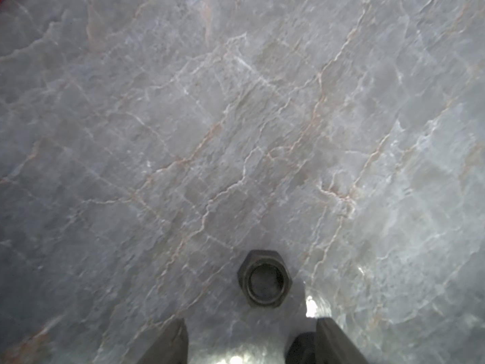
To pick up the black nut near (262, 274), how wide is it across, in inches? Reply in plain English. 0.8 in wide.
The black nut near (262, 274) is how far from the camera, in inches? Reply in plain English. The black nut near (262, 274) sits about 4.1 in away.
